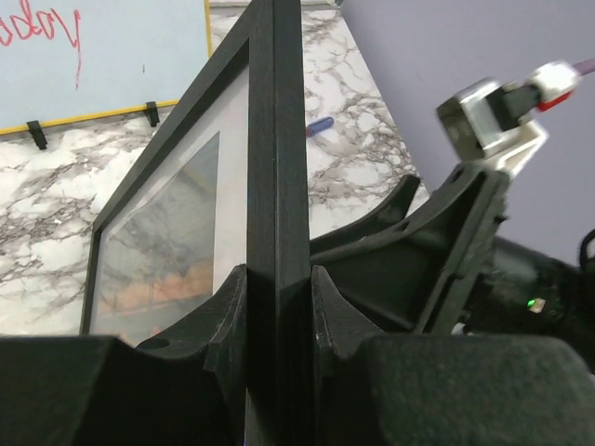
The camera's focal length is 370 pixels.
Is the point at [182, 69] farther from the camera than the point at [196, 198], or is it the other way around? point at [182, 69]
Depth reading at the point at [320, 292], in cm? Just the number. 11.2
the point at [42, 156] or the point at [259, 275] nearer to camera point at [259, 275]
